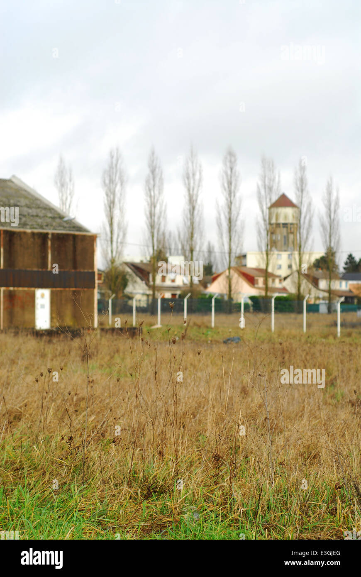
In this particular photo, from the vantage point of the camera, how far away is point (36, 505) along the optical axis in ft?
11.7

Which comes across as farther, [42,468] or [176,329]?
[176,329]

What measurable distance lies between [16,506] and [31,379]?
3788 mm

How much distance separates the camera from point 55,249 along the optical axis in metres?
23.2

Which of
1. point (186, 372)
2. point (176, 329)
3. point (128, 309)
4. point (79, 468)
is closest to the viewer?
point (79, 468)

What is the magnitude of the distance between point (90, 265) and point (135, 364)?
20262mm

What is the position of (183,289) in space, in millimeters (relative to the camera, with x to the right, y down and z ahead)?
(297, 114, 51031)

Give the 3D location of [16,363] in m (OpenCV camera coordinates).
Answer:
(-3.11, 1.42, 8.81)

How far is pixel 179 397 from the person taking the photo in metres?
5.36

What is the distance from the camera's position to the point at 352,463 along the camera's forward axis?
4.11 metres

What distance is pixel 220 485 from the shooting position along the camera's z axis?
3709mm

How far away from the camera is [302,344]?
41.2ft

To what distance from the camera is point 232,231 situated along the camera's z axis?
132 ft

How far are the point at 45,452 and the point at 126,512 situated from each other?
125 cm

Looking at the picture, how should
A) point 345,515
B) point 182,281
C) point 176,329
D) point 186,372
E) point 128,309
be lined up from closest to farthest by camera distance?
point 345,515 → point 186,372 → point 176,329 → point 128,309 → point 182,281

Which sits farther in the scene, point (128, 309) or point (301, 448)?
point (128, 309)

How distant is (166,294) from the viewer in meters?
61.5

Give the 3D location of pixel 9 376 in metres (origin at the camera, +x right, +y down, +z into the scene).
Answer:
(-2.63, 1.35, 7.12)

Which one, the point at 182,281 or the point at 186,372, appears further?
the point at 182,281

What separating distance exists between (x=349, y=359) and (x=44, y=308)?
1674 cm

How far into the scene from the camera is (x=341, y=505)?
3486 millimetres

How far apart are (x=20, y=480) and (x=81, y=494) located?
0.67 m

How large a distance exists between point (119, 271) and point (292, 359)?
30.7 m
